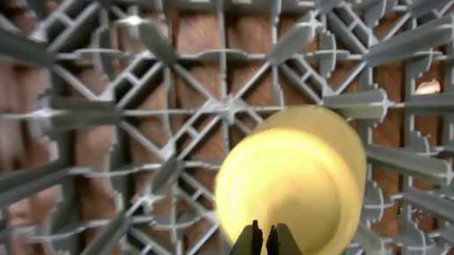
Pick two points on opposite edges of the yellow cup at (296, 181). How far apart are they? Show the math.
Actual span ≈ 5.4 cm
Endpoints: (227, 158), (362, 203)
Span in the image = √((362 − 227)² + (203 − 158)²) = 142 px
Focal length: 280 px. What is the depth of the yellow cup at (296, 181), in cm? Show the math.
Depth = focal length × actual span ÷ span in the image = 280 × 5.4 ÷ 142 = 10.6 cm
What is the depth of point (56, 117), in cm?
11.3
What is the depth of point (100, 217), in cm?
20.5
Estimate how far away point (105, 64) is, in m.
0.172
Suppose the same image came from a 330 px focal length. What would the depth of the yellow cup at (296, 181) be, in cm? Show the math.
Depth = focal length × actual span ÷ span in the image = 330 × 5.4 ÷ 142 = 12.5 cm
